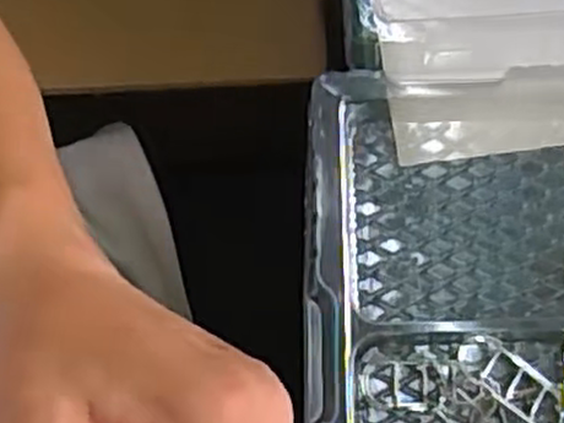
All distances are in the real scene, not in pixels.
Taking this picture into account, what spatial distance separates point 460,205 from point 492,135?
1.57 inches

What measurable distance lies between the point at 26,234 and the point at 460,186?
0.671 ft

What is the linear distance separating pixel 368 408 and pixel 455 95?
15.0cm

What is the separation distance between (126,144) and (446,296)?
0.25 m

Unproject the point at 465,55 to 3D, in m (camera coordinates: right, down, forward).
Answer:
(0.091, -0.077, 0.415)

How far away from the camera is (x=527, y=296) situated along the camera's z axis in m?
0.38

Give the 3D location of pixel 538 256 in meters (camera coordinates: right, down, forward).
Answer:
(0.118, 0.021, 0.386)

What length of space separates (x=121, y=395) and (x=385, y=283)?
0.609ft

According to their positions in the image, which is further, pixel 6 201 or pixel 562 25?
pixel 562 25

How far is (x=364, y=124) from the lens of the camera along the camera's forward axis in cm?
40.4

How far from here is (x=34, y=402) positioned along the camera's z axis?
0.22 meters

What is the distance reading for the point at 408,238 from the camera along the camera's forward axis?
393 millimetres

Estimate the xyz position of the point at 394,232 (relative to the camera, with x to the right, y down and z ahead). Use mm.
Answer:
(52, 10, 394)

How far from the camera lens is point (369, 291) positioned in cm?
38.9

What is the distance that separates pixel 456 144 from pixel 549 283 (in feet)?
0.26

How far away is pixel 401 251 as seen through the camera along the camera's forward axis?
0.39m

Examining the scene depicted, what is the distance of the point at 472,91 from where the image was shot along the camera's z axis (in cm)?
40.1

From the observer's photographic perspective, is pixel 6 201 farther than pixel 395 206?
No

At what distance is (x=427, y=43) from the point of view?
41.0cm

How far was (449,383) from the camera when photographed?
0.37 meters
